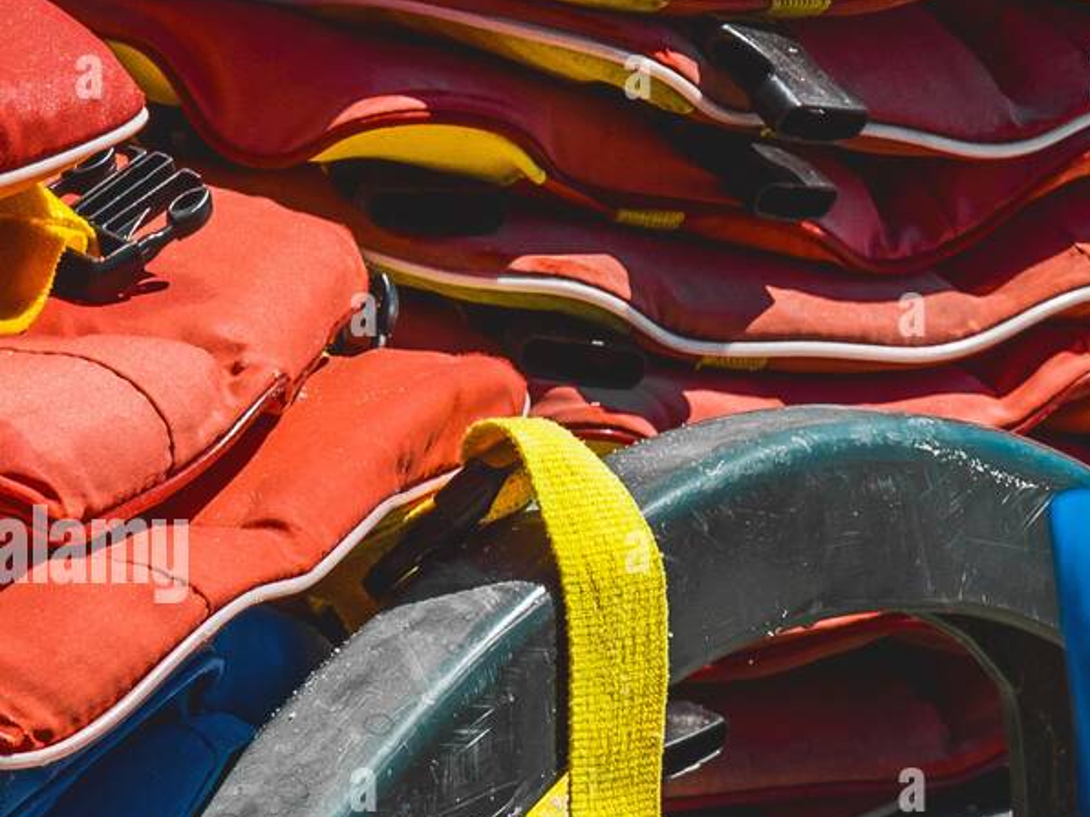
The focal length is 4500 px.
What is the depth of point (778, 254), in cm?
149.1
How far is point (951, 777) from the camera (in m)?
1.53
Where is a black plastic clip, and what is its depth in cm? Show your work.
Position in the image: (421, 200)
Edges: (331, 181), (502, 216)
Apparent span = sqrt((502 - 331)^2 + (216 - 181)^2) = 175 px
Real span: about 5.5 cm
Distance = focal length * real span / apparent span = 4500 * 5.5 / 175 = 141.4 cm
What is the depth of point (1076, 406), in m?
1.56
